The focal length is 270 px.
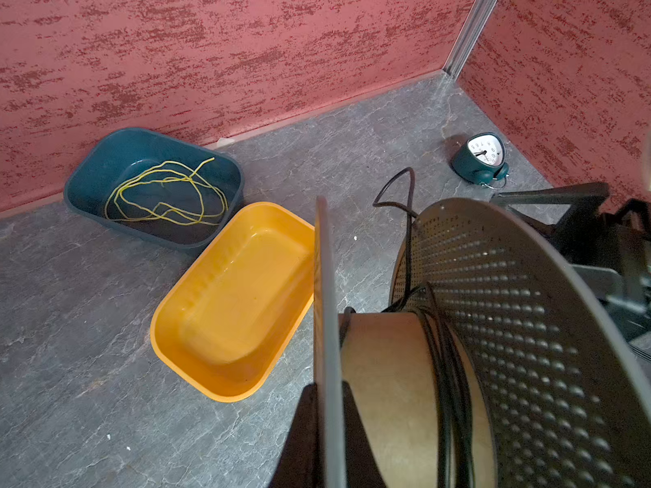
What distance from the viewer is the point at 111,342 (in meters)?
0.39

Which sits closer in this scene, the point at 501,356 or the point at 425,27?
the point at 501,356

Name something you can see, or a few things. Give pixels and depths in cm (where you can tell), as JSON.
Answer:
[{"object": "spool", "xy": [529, 316], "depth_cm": 8.5}, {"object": "black cord", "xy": [444, 380]}]

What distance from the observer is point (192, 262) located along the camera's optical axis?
44.5 centimetres

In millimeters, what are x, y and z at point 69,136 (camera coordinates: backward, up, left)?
(-424, 156, 398)

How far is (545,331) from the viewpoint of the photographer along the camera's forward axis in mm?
79

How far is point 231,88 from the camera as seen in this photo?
0.49 metres

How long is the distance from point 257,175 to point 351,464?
0.51 metres

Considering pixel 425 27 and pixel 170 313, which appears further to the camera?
pixel 425 27

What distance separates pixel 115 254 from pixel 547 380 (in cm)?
53.5

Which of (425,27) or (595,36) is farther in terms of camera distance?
(425,27)

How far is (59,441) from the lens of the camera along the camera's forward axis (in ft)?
1.11

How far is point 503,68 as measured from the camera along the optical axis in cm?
64.6

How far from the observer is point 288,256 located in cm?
46.2

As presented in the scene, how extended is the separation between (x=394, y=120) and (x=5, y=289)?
73.8cm

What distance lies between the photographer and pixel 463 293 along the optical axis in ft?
0.39

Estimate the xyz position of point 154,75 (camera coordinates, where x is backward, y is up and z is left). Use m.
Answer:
(-0.413, 0.238, 0.259)

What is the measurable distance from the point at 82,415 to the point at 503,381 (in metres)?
0.48
